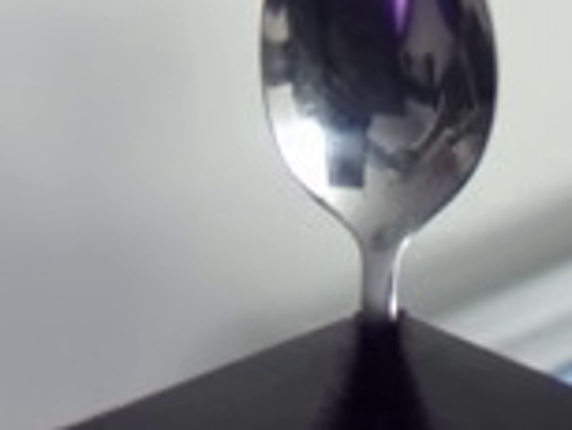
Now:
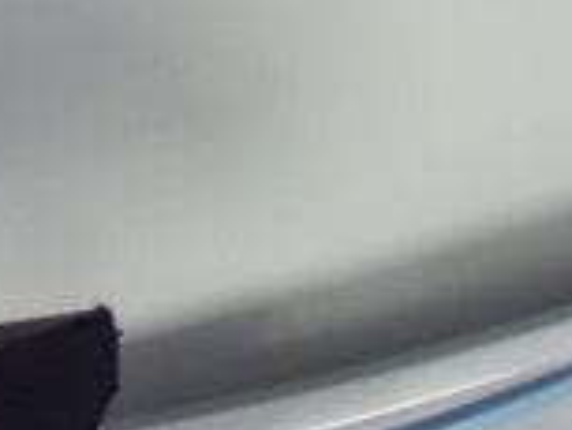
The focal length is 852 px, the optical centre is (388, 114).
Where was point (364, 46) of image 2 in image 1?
hidden
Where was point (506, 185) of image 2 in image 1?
out of view
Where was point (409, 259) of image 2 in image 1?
[518, 215]
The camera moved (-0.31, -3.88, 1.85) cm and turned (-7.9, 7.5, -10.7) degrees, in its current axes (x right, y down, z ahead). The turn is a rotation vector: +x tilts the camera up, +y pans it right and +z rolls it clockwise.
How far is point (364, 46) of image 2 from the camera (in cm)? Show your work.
Same point in image 1: hidden, so can't triangulate
Depth by eye ≈ 22.6 cm
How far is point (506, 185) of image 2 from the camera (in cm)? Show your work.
Same point in image 1: out of view, so can't triangulate
Depth by eye ≈ 23.5 cm
